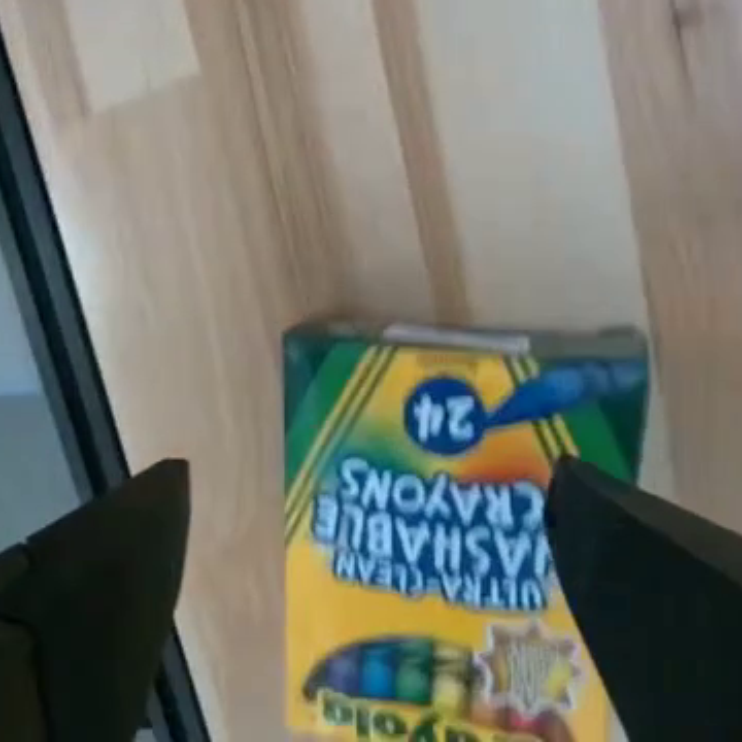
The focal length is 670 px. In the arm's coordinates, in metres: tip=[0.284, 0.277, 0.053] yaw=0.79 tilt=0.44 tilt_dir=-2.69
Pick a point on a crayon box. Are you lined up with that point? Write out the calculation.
Crayon box: at (456, 524)
Where the gripper would land: (411, 449)
Error right in the picture ~ 0.009 m
Error up in the picture ~ -0.015 m
Picture right, in the arm's axes = (cos(yaw), sin(yaw)) = (cos(0.79), sin(0.79)) = (0.704, 0.710)
Picture up, in the arm's axes = (-sin(yaw), cos(yaw)) = (-0.710, 0.704)
Move = error right * picture right + error up * picture up = 0.009 * (0.704, 0.710) + (-0.015) * (-0.710, 0.704) = (0.017, -0.004) m
New position = tip + move = (0.284, 0.277) + (0.017, -0.004) = (0.301, 0.273) m
Length of the move = sqrt(0.017**2 + (-0.004)**2) = 0.017 m
Lined up (within 0.02 m)? 0.017 < 0.02, so yes
